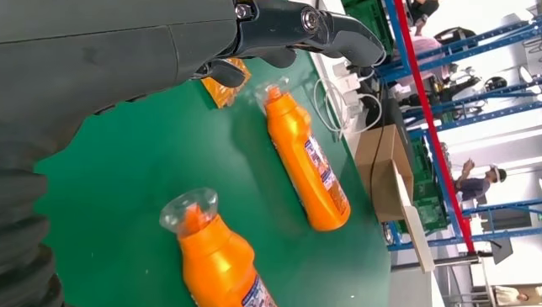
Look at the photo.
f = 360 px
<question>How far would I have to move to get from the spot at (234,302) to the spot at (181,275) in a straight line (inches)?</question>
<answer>2.6</answer>
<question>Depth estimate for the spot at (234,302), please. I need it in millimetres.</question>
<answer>368</answer>
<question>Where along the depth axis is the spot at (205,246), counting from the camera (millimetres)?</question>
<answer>365</answer>
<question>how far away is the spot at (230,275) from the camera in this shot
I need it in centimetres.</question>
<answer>36.9</answer>
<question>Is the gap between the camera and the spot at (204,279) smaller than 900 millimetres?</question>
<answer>yes</answer>
